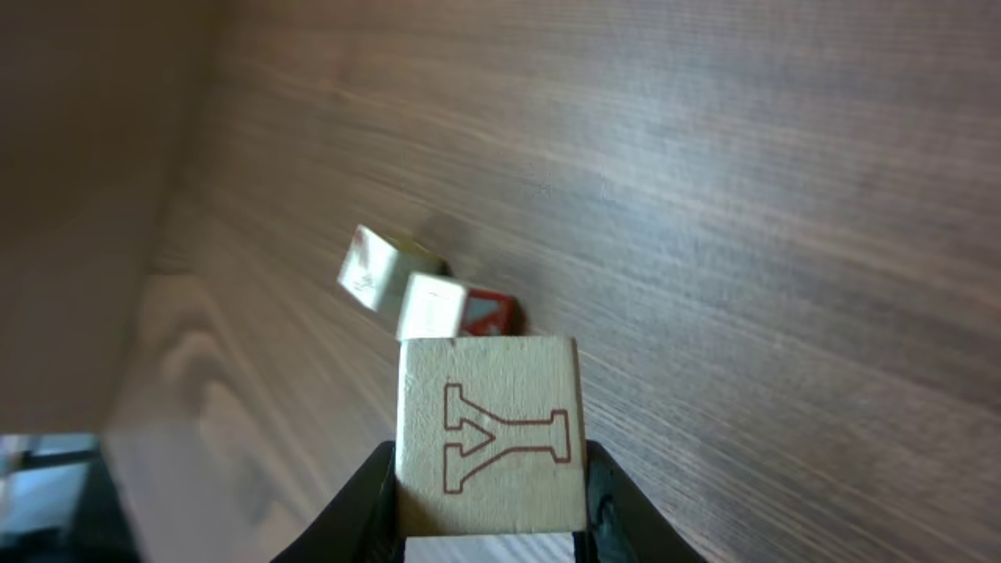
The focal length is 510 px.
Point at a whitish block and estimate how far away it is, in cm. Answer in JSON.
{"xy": [491, 466], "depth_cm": 8.1}
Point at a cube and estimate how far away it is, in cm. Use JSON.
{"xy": [454, 310], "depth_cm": 19.1}
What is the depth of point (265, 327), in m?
0.34
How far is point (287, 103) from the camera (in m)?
0.36
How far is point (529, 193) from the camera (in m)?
0.21
